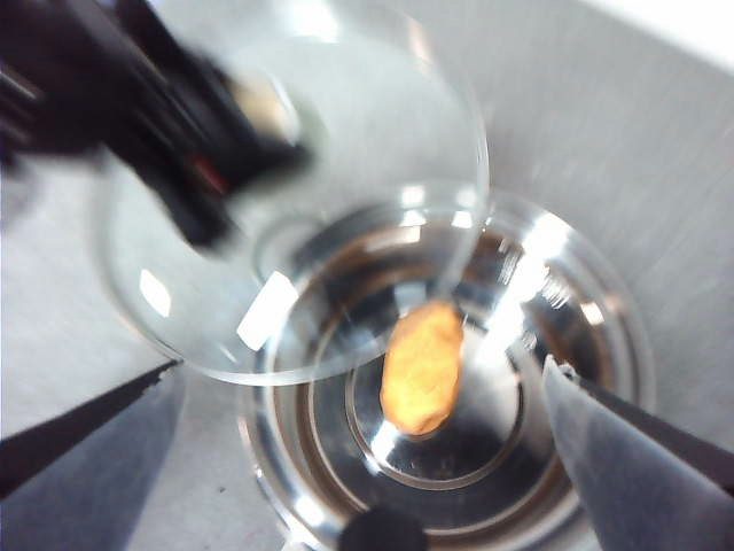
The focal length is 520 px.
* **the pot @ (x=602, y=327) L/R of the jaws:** right
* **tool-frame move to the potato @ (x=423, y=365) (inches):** right by 1.2, then down by 4.0, then forward by 6.7
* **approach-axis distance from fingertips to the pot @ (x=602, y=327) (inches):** 6.4
